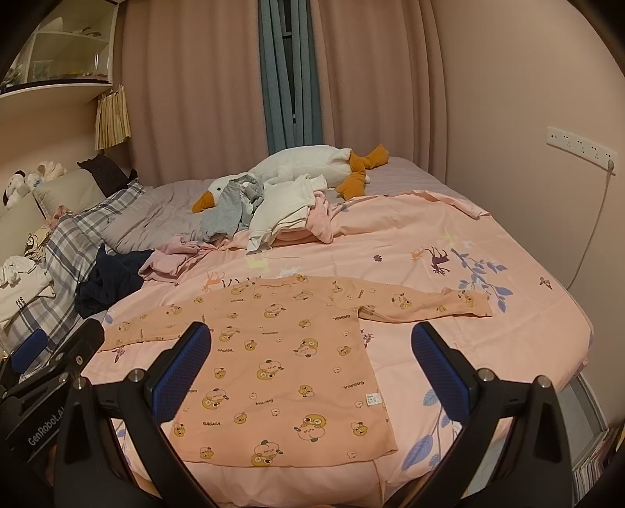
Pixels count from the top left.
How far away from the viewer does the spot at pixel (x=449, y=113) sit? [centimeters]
Looks like 127.4 centimeters.
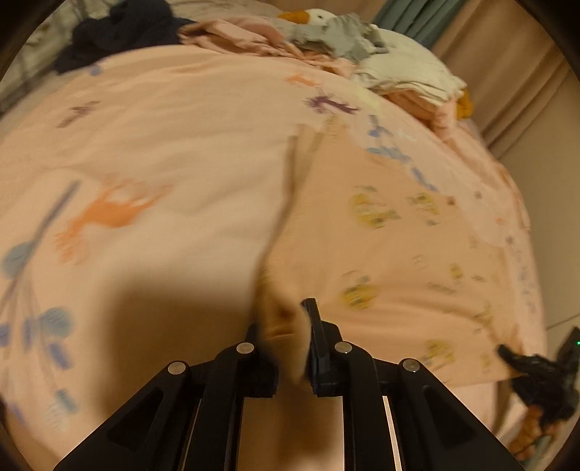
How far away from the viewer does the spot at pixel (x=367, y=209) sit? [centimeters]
Looks like 16.9 centimeters.
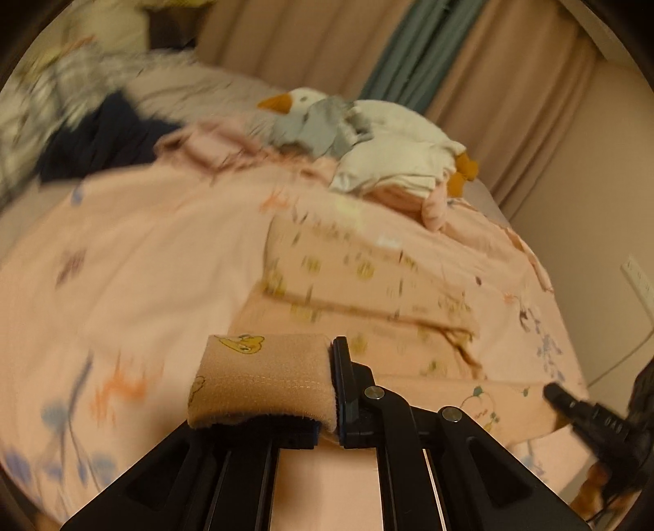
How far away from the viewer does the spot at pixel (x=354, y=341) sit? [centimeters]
Looks like 27.8 centimeters.
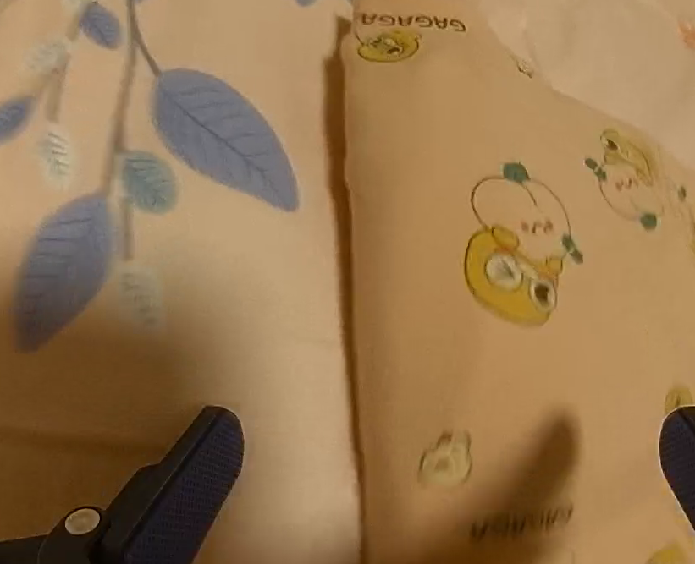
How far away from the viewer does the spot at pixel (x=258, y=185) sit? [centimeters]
Looks like 14.8 centimeters.
